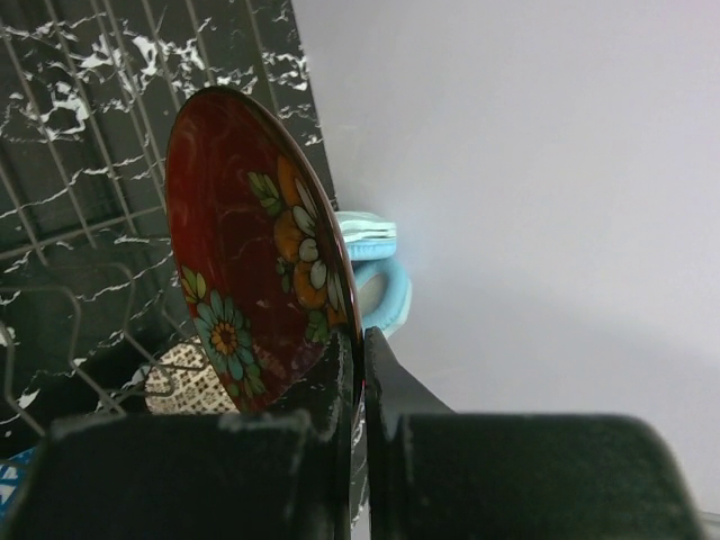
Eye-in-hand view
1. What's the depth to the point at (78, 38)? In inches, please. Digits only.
11.5
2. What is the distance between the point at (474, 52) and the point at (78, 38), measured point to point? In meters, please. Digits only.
0.359
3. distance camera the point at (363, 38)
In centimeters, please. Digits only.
50.4
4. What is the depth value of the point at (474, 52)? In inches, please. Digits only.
18.2
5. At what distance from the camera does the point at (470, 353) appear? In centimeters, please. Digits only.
61.0
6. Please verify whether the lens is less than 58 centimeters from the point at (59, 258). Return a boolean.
true
